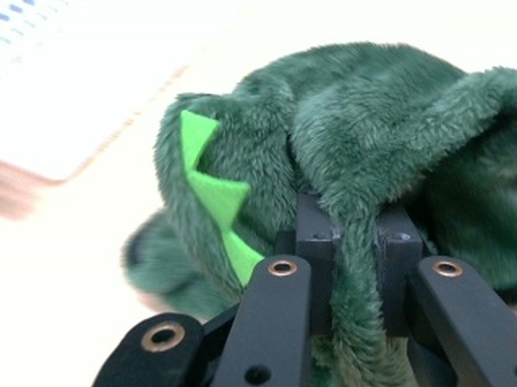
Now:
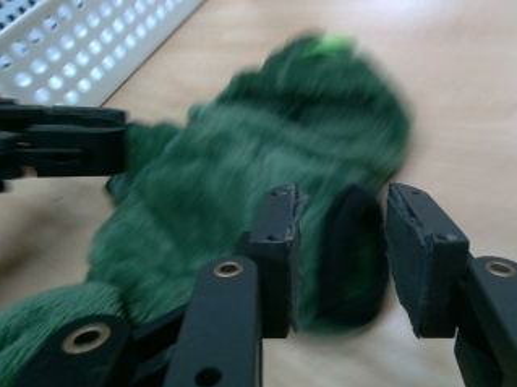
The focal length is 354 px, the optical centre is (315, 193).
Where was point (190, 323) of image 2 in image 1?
on the gripper
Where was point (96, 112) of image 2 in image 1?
moved
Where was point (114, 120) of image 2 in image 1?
moved
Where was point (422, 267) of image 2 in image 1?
on the gripper
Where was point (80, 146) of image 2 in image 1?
moved
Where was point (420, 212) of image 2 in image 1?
on the gripper
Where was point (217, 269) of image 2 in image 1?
on the gripper
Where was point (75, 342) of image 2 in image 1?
on the gripper
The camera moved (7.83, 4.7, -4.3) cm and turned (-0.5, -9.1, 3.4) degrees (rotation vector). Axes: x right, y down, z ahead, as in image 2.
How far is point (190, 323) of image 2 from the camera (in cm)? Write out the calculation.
In image 1: it moves with the camera, so can't triangulate
Depth ≈ 5.5 cm
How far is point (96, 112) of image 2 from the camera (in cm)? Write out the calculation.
In image 1: it moved, so can't triangulate
Depth ≈ 20.1 cm
